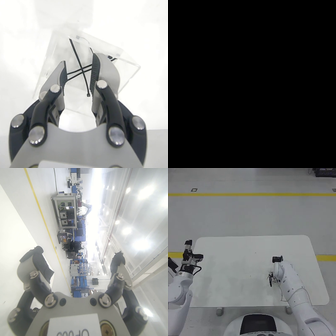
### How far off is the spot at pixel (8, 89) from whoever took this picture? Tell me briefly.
7.2 inches.

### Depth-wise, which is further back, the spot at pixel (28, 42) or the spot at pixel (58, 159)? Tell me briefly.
Probably the spot at pixel (28, 42).

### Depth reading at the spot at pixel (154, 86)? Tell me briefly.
Maybe 7.2 inches.

